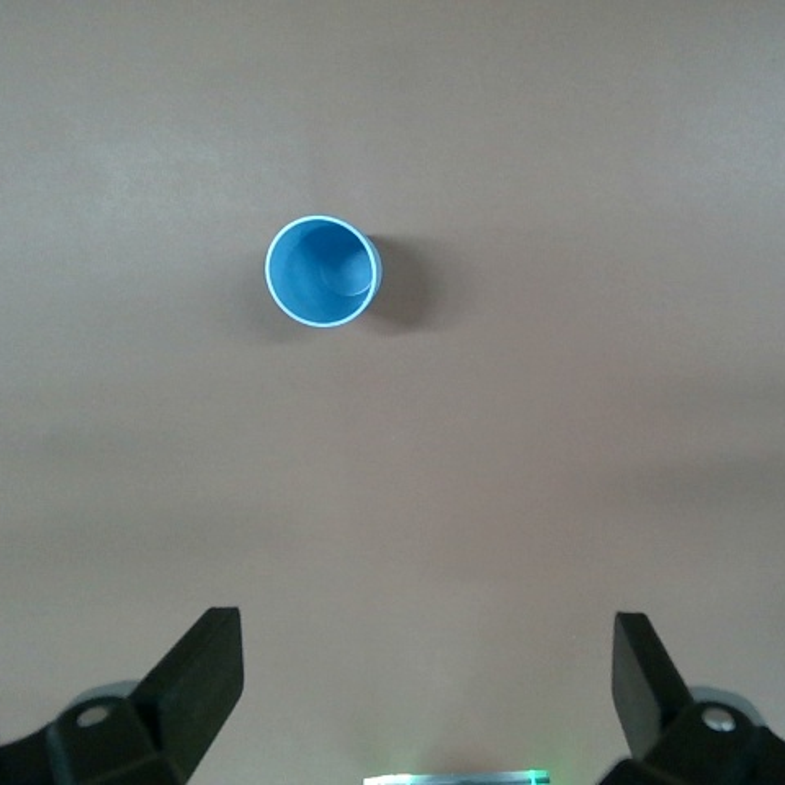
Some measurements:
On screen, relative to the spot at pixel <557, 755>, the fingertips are higher.
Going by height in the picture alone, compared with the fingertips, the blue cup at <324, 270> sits higher.
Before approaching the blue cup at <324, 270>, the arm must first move 116 mm to the left and 122 mm up.
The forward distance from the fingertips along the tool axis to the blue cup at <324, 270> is 405 mm.
